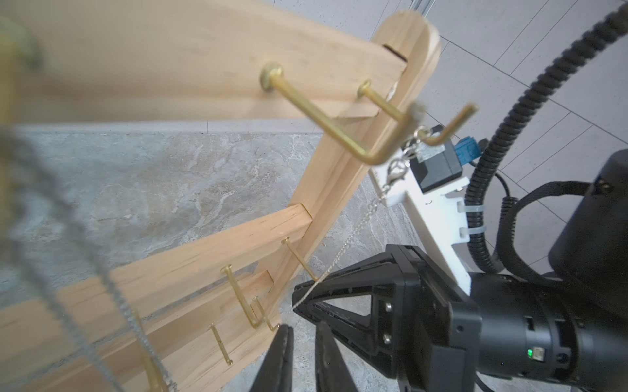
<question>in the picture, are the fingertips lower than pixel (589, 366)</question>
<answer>no</answer>
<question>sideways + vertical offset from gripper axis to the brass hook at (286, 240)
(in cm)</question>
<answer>left: 1.2 cm / up: 0.7 cm</answer>
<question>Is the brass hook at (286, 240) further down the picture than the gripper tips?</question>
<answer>no</answer>
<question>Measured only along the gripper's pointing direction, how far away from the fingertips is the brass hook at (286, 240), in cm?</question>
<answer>approximately 5.2 cm</answer>
